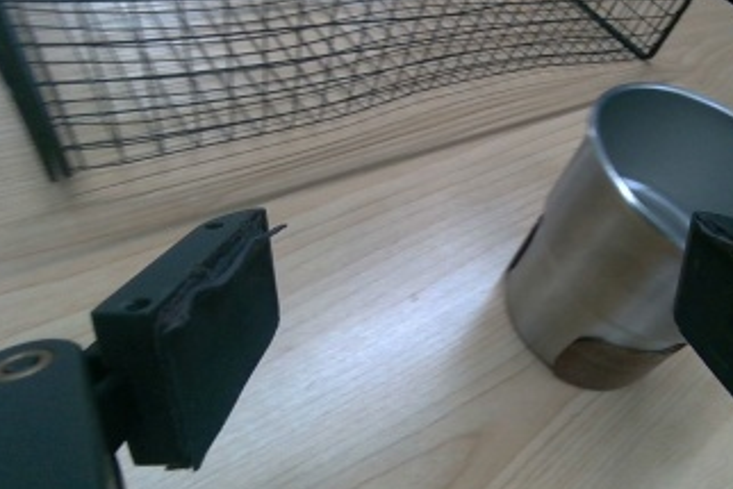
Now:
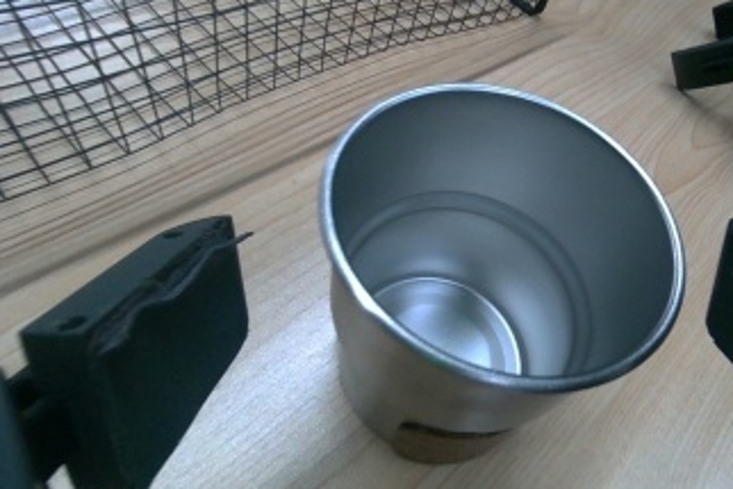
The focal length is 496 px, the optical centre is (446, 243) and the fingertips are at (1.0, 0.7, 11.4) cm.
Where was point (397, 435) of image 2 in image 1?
[562, 354]
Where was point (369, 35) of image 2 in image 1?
[514, 55]
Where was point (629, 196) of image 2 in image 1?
out of view
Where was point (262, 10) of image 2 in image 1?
[430, 23]
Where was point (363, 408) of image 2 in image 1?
[532, 330]
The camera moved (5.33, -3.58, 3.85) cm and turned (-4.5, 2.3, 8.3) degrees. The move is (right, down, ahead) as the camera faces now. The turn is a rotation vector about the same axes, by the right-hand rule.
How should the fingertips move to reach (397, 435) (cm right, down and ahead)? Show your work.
Match in image 1: (562, 354)
Lens distortion: small
With the camera's turn undone = (562, 354) rotated by (4.5, -2.3, -8.3) degrees = (552, 297)
Parallax in x = 552 - 397 = 155 px
Pixels from centre = 552 - 446 = 106 px
Depth = (focal length * move right - pixels from centre * move ahead) / parallax = (496 * 5.33 - 106 * 3.85) / 155 = (2643.68 - 408.1) / 155 = 2235.58 / 155 = 14.4 cm
Right of the camera = (x - centre x) * depth / focal length = (397 - 446) * 14.4 / 496 = -1.4 cm
Down from the camera = (y - centre y) * depth / focal length = (435 - 243) * 14.4 / 496 = 5.6 cm
From the fingertips = (right, down, depth) - fingertips = (-1.4, 5.6, 14.4) - (1.0, 0.7, 11.4) = (-2.4, 4.9, 3.0) cm
Between the fingers? no
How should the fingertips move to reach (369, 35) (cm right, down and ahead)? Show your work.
Match in image 1: (514, 55)
Lens distortion: small
With the camera's turn undone = (514, 55) rotated by (4.5, -2.3, -8.3) degrees = (464, 3)
Parallax in x = 464 - 369 = 95 px
Pixels from centre = 464 - 446 = 18 px
Depth = (focal length * move right - pixels from centre * move ahead) / parallax = (496 * 5.33 - 18 * 3.85) / 95 = (2643.68 - 69.3) / 95 = 2574.38 / 95 = 27.1 cm
Right of the camera = (x - centre x) * depth / focal length = (369 - 446) * 27.1 / 496 = -4.2 cm
Down from the camera = (y - centre y) * depth / focal length = (35 - 243) * 27.1 / 496 = -11.4 cm
From the fingertips = (right, down, depth) - fingertips = (-4.2, -11.4, 27.1) - (1.0, 0.7, 11.4) = (-5.2, -12.1, 15.7) cm
Between the fingers? no
